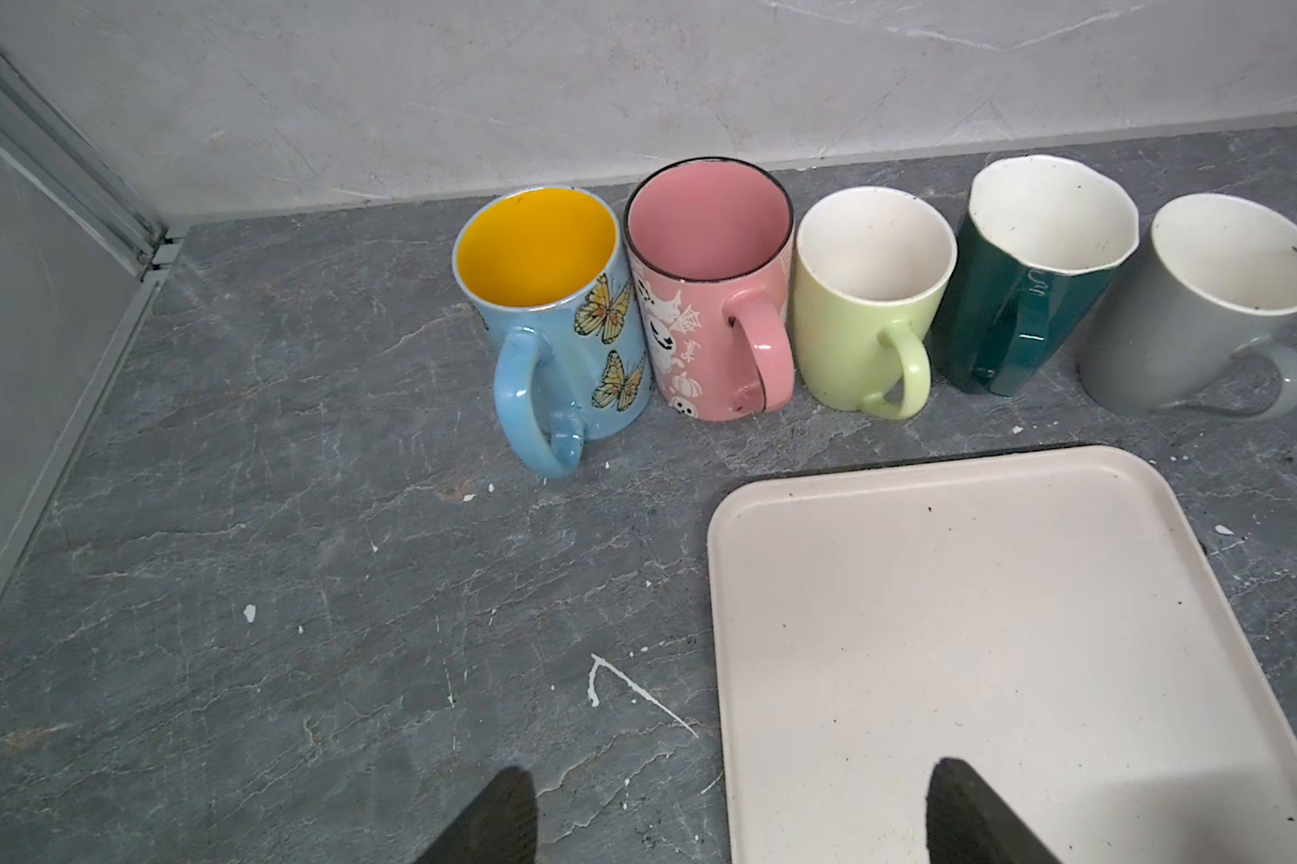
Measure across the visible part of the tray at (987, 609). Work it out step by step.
True size ≈ 27.0 cm
Opposite edges: (725, 759), (1275, 699)
Size in the image = √((1275 - 725)² + (759 - 699)²) = 553 px
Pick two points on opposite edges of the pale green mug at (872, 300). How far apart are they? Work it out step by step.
True size ≈ 7.2 cm
Opposite edges: (794, 286), (934, 311)
Size in the image = √((934 - 794)² + (311 - 286)²) = 142 px
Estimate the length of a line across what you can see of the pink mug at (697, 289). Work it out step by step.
True size ≈ 7.9 cm
Opposite edges: (634, 289), (788, 289)
Size in the image = 788 - 634 = 154 px
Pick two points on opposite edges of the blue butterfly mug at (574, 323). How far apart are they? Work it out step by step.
True size ≈ 7.2 cm
Opposite edges: (496, 347), (632, 306)
Size in the image = √((632 - 496)² + (347 - 306)²) = 142 px
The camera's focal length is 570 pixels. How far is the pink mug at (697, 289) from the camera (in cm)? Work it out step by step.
Distance = focal length · true size / size in the image = 570 · 7.9 / 154 = 29.2 cm
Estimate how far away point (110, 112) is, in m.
0.451
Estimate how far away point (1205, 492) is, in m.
0.340
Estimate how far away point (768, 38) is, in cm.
44.6
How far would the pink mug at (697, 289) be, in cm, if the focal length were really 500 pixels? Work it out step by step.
Distance = focal length · true size / size in the image = 500 · 7.9 / 154 = 25.6 cm
